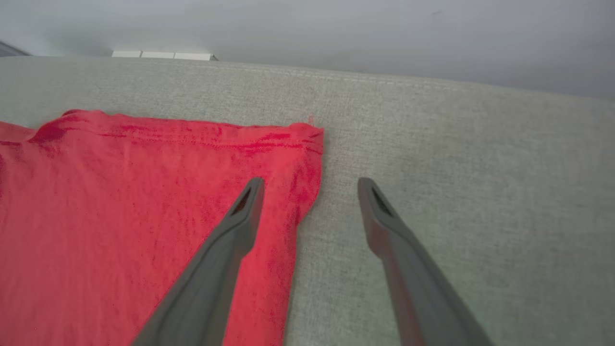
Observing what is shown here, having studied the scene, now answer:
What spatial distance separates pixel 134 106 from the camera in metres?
0.209

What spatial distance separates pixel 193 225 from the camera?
0.164 meters

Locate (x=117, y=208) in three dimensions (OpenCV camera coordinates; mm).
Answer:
(-147, 31, 178)

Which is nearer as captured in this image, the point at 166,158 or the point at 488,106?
the point at 488,106

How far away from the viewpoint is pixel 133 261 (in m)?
0.164

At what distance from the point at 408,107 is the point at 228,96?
0.464ft

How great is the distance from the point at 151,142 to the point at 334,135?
0.150m

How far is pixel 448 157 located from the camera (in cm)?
15.1

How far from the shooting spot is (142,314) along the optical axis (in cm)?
15.3

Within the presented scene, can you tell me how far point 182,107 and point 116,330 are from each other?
0.173 meters

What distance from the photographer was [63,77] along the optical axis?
245mm

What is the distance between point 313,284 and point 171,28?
405mm

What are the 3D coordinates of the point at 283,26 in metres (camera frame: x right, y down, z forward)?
(-0.029, -0.185, 0.300)

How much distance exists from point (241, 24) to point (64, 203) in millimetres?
282

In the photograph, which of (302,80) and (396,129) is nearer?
(396,129)

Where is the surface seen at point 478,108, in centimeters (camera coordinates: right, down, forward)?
(12.0, -4.3, 15.9)

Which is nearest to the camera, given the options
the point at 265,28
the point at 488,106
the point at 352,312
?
the point at 352,312

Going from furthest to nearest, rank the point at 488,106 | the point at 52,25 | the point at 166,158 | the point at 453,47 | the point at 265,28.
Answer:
the point at 52,25 > the point at 265,28 > the point at 453,47 > the point at 166,158 > the point at 488,106

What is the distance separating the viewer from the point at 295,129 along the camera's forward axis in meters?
0.166

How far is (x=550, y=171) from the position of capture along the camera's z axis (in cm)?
13.9

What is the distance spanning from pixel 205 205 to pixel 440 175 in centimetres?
16.0

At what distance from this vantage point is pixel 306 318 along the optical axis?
0.448ft

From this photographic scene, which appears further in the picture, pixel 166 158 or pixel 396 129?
pixel 166 158
